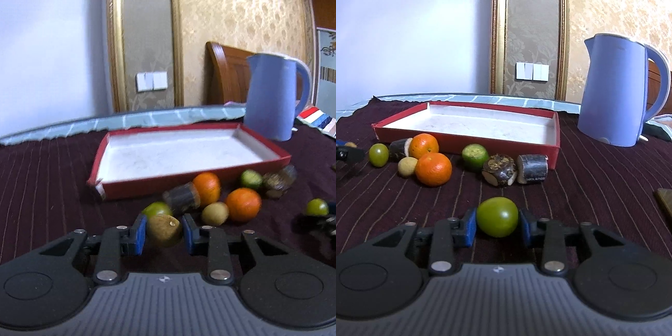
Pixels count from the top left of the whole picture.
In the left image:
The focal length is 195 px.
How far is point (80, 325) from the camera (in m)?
0.04
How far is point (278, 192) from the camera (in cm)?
24.4
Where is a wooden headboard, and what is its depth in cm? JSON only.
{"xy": [228, 75], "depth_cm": 106.9}
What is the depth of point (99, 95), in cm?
90.0
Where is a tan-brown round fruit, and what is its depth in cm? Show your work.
Location: (164, 230)
Opposite edges: (164, 213), (164, 247)
Size in the image = 247 - 213 = 34 px
Real size ≈ 2.5 cm
Depth = focal length * real size / size in the image = 195 * 2.5 / 34 = 14.3 cm
